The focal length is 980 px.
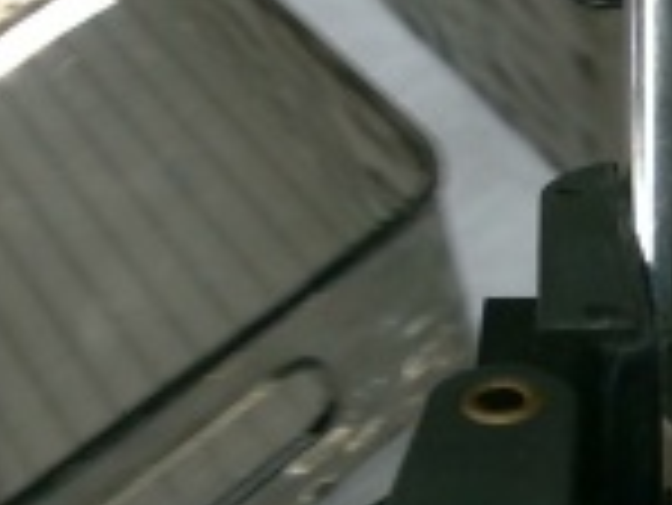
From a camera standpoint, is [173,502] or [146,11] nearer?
[173,502]

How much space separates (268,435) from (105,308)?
83mm

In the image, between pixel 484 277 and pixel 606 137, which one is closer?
pixel 606 137

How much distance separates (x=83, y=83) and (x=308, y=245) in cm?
8.6

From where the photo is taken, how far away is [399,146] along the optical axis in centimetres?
16.6

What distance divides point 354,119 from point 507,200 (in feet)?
0.22

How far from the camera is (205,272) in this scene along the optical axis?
24.6 centimetres

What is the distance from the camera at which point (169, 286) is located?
0.810 feet

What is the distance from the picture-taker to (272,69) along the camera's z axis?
21.8 centimetres

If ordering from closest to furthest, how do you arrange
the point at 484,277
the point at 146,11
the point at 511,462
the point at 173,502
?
the point at 511,462, the point at 173,502, the point at 484,277, the point at 146,11

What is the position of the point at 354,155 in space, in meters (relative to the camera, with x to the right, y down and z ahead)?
(0.004, -0.020, 0.204)

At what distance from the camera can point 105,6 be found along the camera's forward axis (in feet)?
0.97

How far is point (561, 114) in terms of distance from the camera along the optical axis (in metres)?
0.21

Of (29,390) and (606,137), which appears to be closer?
(606,137)

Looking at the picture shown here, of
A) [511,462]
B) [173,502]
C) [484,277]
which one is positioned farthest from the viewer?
[484,277]

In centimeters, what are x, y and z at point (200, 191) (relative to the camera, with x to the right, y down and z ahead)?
(-3.2, -1.6, 25.8)

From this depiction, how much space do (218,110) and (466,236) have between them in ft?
0.25

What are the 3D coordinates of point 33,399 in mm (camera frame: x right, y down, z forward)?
(-64, 32, 241)

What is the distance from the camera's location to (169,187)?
26.1cm

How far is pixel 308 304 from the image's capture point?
0.499 feet

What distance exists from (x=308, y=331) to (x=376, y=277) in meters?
0.01

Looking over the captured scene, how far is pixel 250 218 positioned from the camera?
9.85 inches

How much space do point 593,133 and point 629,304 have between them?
0.13 m
